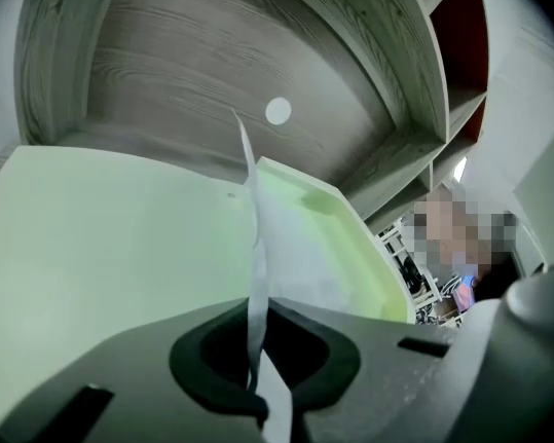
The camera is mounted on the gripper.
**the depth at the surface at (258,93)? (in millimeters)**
about 207 mm

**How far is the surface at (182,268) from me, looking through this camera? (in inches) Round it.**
about 4 in

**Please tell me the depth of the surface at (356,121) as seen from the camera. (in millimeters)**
about 305 mm

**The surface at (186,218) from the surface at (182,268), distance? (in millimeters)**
about 52 mm

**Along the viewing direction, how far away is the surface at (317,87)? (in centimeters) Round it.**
about 23 cm

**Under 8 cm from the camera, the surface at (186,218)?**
no

